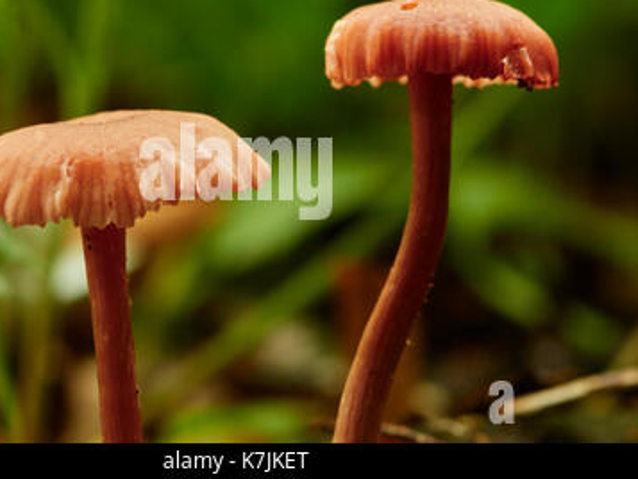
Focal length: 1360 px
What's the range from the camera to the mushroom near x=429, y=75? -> Roughly 5.6in.
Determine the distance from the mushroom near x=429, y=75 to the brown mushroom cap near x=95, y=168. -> Roughly 1.5in.
